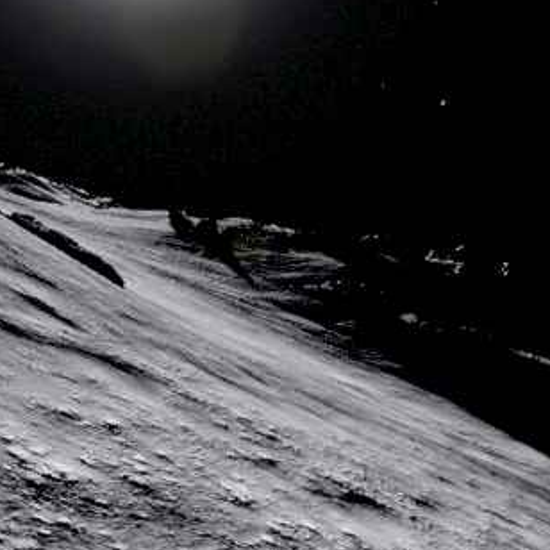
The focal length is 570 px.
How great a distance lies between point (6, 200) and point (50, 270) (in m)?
42.4

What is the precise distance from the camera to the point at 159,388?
4.52 metres

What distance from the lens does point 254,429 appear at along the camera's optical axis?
4.77 m

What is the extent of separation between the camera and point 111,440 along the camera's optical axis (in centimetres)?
285

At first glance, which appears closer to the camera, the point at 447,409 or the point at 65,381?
the point at 65,381

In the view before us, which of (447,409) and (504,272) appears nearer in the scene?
(447,409)

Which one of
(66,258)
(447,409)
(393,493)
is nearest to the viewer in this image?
(393,493)

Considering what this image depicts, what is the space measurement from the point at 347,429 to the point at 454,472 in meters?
2.67

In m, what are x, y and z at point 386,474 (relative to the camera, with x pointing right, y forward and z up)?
(1.19, 5.84, -2.15)

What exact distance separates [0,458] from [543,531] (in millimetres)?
7650

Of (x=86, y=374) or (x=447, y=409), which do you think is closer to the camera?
(x=86, y=374)

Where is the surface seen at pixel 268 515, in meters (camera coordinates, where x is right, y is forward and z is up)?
(-0.03, 2.88, -1.29)

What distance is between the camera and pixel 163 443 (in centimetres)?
319

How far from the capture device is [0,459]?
2.09m

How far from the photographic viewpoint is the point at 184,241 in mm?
54408

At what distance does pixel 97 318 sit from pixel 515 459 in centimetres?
1845

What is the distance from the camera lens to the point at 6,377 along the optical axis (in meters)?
3.01

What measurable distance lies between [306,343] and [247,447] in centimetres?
2358

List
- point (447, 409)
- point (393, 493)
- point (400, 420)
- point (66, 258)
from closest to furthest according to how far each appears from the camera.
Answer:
point (393, 493) → point (66, 258) → point (400, 420) → point (447, 409)

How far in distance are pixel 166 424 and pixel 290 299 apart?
35.3 m

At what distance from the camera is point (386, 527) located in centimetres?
377

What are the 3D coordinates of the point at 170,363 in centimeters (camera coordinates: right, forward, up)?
(-112, 607, -99)

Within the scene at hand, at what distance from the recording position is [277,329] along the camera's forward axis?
28256 mm
